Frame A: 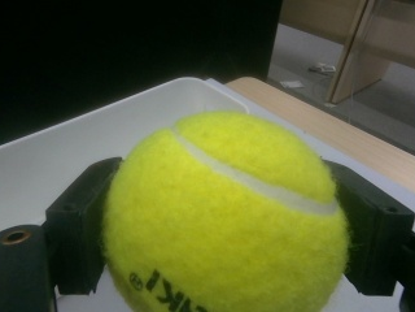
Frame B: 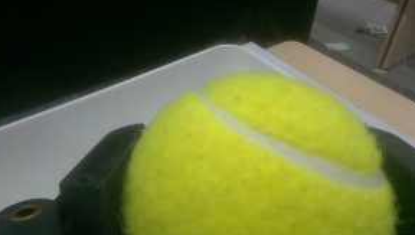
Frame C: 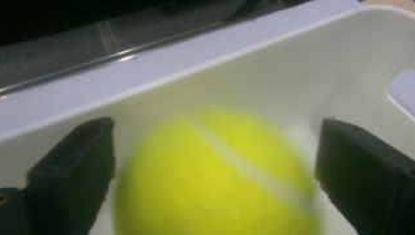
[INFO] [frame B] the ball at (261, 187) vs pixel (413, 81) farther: pixel (413, 81)
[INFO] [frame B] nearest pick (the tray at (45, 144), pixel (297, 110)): pixel (297, 110)
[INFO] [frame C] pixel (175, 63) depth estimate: 24.9 cm
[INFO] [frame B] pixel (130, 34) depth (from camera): 126.4 cm
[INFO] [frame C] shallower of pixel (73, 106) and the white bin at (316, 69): the white bin at (316, 69)
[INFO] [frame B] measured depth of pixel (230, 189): 6.2 cm
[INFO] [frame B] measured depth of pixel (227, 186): 6.2 cm
